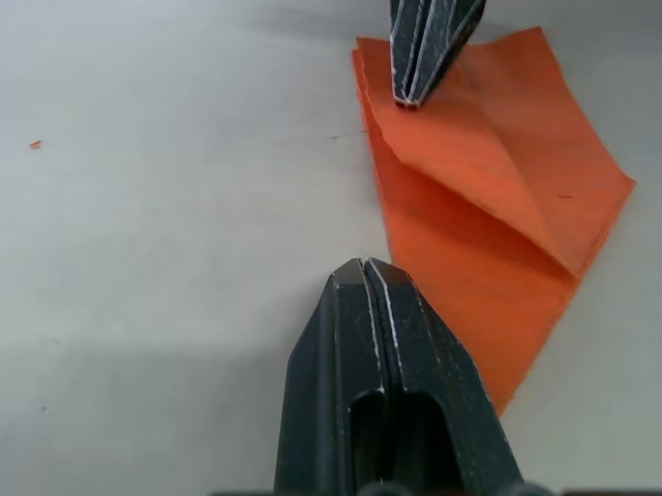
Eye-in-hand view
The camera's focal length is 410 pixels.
lens-to-point at (387, 374) distance = 6.0 cm.
additional distance the point at (261, 120) beyond the point at (160, 366) = 4.2 cm.
the point at (342, 97) range from camera = 13.5 cm.
depth reading for the point at (529, 220) = 10.2 cm.
